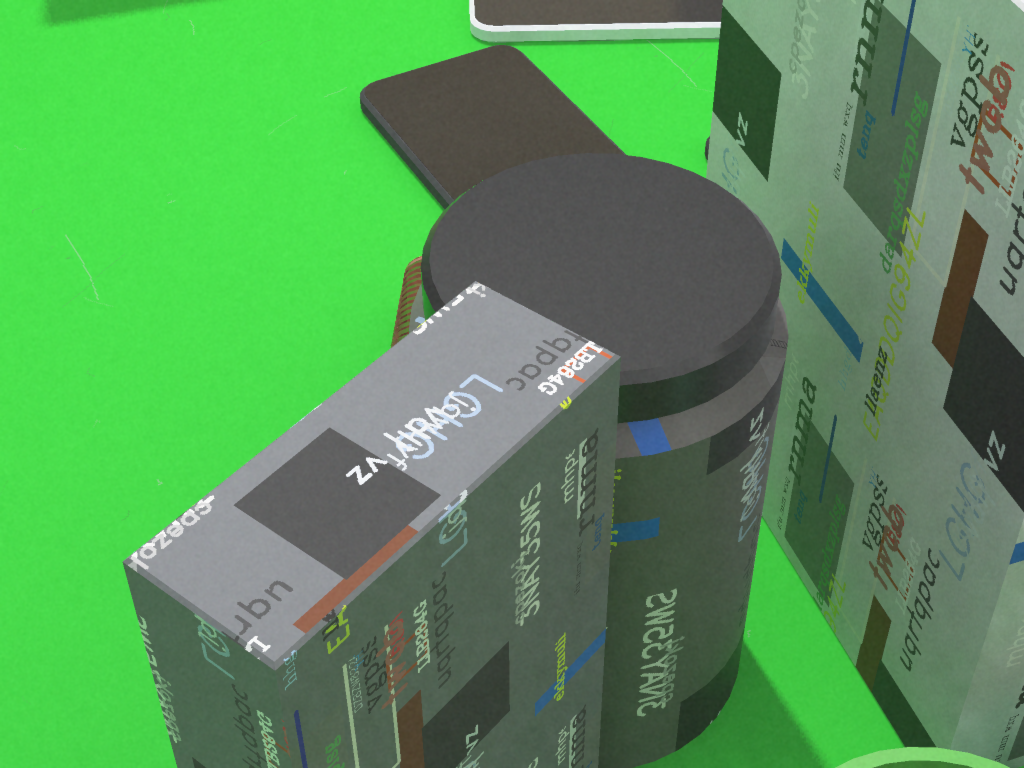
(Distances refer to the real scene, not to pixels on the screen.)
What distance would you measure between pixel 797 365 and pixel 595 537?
0.13 meters

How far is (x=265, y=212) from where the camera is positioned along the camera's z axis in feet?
1.99

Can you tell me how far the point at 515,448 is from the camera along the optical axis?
0.935 ft

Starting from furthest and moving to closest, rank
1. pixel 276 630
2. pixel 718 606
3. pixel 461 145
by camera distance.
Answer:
pixel 461 145, pixel 718 606, pixel 276 630

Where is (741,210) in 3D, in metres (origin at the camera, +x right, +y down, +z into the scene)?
(0.052, -0.040, 0.370)

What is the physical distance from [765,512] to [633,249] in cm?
15.7

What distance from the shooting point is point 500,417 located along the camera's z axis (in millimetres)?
290

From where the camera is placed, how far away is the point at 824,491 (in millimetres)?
447

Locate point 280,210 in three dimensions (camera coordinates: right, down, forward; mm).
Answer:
(-87, -65, 608)

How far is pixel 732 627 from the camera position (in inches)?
16.24

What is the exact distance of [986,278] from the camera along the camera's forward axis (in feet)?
1.12

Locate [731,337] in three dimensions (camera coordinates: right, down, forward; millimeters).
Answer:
(46, -10, 339)

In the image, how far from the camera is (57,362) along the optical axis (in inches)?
21.58

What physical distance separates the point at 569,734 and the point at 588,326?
0.10 meters

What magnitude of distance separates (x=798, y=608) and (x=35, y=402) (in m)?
0.26

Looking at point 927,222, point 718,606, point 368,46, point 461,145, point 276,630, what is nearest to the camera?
point 276,630

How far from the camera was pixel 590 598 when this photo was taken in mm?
344

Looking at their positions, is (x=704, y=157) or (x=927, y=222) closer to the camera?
(x=927, y=222)

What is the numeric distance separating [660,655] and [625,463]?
0.236 ft

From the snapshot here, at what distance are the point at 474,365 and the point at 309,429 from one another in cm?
3.3

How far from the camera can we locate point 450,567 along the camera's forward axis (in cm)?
28.4

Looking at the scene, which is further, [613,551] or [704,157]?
[704,157]
